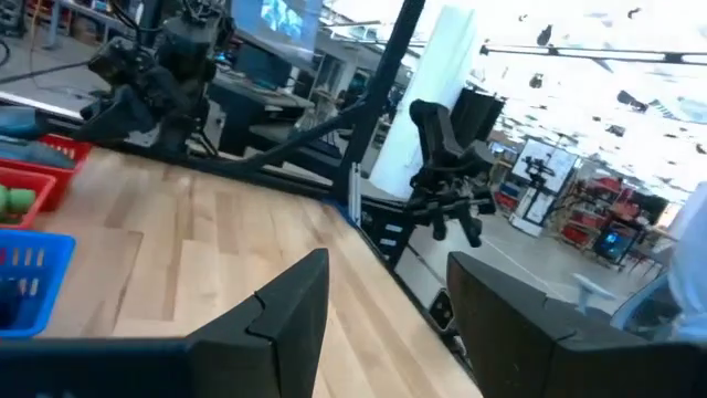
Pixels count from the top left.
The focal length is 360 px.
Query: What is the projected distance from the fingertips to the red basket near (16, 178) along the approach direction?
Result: 22.9cm
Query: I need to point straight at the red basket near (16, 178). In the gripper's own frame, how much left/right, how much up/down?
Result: left by 33.8cm / down by 3.9cm
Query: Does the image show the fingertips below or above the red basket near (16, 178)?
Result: below
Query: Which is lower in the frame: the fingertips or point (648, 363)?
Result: point (648, 363)
